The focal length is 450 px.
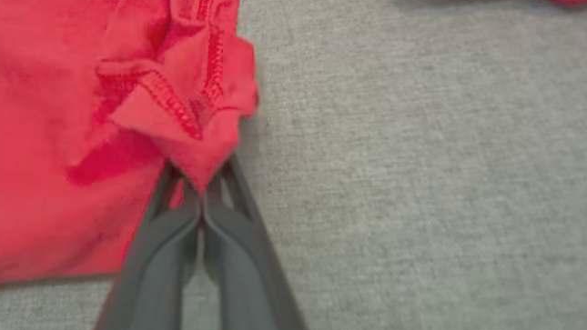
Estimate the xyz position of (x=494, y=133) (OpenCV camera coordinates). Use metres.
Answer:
(0.060, -0.010, 0.149)

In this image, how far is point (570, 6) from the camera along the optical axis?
6.83 inches

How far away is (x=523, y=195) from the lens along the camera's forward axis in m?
0.14

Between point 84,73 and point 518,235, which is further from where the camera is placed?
point 84,73

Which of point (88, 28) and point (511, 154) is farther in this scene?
point (88, 28)

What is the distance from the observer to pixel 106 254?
0.418 feet

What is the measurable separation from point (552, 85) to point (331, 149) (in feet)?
0.24

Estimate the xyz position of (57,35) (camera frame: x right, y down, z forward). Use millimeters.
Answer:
(-98, -54, 169)

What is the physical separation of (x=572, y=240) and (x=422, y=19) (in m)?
0.09

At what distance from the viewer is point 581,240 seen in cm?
13.3

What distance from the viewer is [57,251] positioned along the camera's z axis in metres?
0.13

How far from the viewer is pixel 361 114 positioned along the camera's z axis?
0.15 metres

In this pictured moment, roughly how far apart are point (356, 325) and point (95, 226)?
7.8cm

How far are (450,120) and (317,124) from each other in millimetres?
41

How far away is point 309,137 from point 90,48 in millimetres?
94

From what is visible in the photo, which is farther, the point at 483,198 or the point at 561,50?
the point at 561,50

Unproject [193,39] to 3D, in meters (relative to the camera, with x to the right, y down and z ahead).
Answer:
(-0.036, -0.046, 0.157)

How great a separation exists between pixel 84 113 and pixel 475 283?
0.13m

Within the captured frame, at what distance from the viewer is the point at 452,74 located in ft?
0.52

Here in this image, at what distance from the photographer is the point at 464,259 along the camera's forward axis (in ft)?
0.43

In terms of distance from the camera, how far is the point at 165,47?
16.1 centimetres
